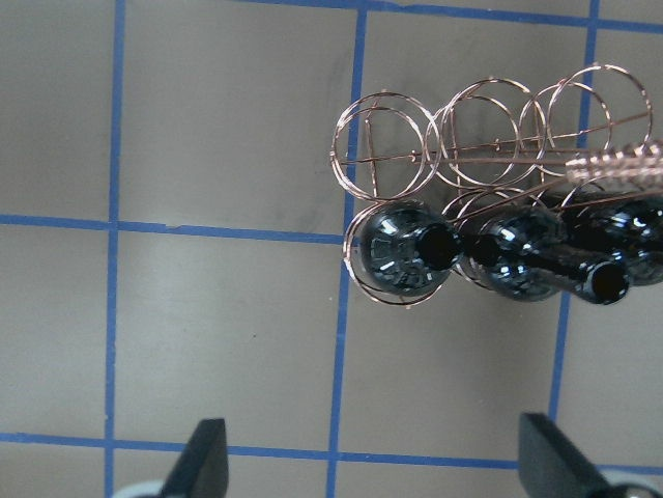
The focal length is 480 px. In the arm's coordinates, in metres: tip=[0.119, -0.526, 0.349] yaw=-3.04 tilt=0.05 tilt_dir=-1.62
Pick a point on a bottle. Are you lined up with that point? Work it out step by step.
Bottle: pixel (410, 248)
Where the gripper would land: (344, 290)
Offset right in the image ≈ 0.031 m
Offset up in the image ≈ 0.054 m
Image right, in the arm's axes = (cos(yaw), sin(yaw)) = (cos(-3.04), sin(-3.04)) = (-0.995, -0.101)
Image up, in the arm's axes = (-sin(yaw), cos(yaw)) = (0.101, -0.995)
Move = offset right × image right + offset up × image up = 0.031 × (-0.995, -0.101) + 0.054 × (0.101, -0.995) = (-0.025, -0.057) m
Target = tip + move = (0.119, -0.526) + (-0.025, -0.057) = (0.094, -0.583) m
Distance to move = √((-0.025)² + (-0.057)²) = 0.062 m
Lined up (within 0.02 m)? 0.062 ≥ 0.02, so no
